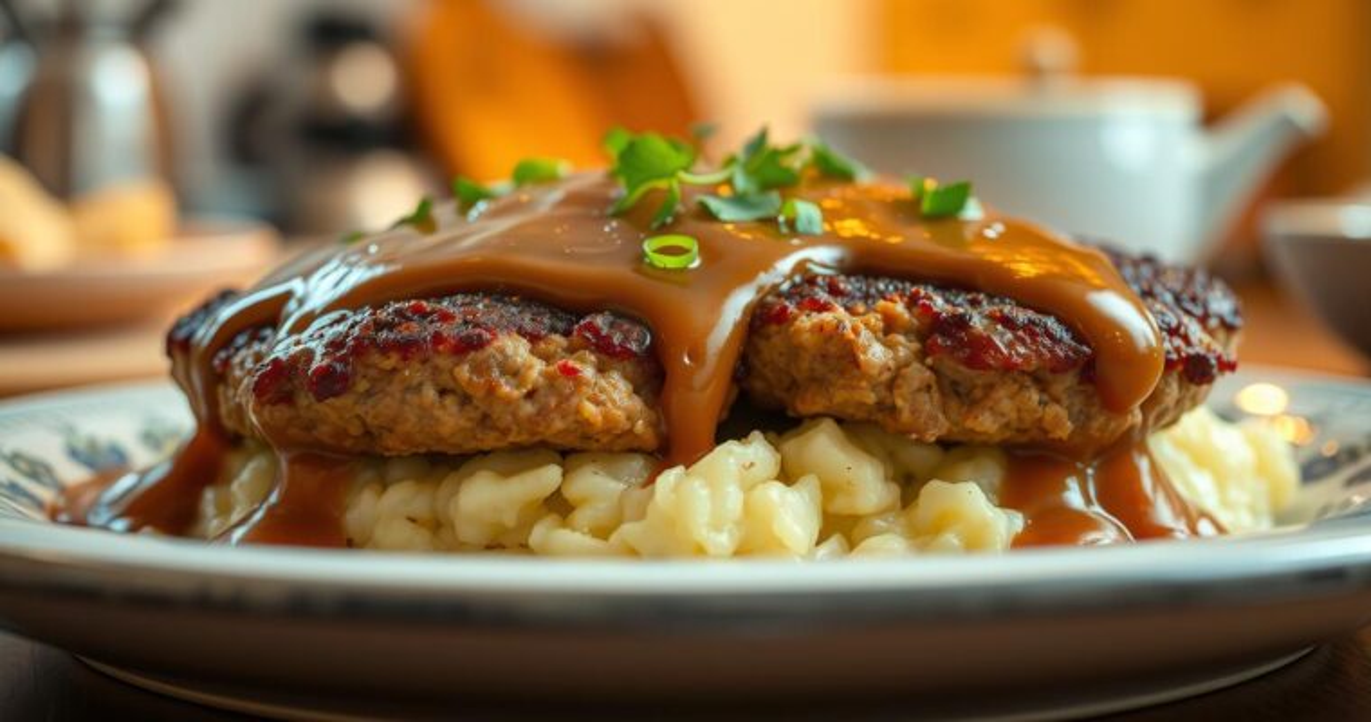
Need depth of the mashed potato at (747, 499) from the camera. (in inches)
17.3 inches
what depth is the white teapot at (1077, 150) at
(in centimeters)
87.3 centimeters
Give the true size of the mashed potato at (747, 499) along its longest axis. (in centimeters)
19.2 centimeters
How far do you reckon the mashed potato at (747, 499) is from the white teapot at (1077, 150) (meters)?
0.462 meters
